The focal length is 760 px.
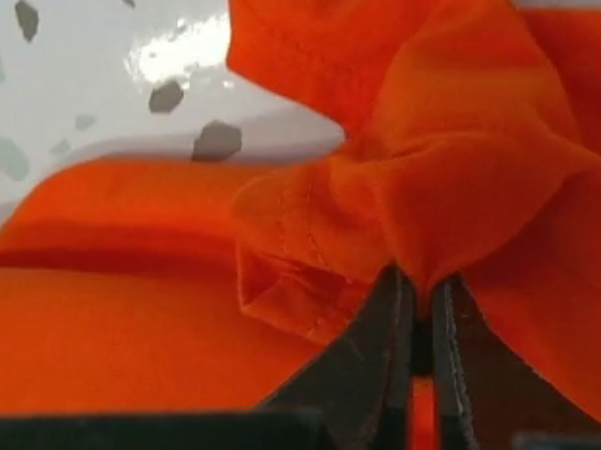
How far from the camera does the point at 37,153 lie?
268mm

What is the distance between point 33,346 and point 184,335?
4.8 centimetres

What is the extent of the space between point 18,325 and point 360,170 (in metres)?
0.131

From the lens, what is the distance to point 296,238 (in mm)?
171

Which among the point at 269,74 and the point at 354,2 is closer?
the point at 354,2

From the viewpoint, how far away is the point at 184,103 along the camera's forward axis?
0.236m

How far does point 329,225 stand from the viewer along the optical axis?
0.164 m

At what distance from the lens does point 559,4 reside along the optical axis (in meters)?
0.178

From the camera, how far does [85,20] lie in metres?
0.241

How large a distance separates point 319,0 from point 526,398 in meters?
0.137

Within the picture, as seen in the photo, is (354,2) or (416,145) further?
(354,2)

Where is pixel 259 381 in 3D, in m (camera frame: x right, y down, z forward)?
(-0.010, 0.039, 0.197)

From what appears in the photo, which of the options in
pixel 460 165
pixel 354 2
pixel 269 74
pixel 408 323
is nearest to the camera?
pixel 408 323

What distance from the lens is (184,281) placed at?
230 mm

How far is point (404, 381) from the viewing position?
91 mm

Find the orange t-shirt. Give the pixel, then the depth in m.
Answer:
(571, 203), 0.153 m

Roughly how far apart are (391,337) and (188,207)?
0.445ft

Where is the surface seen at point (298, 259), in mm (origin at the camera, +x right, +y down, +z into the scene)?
(0, 8, 172)
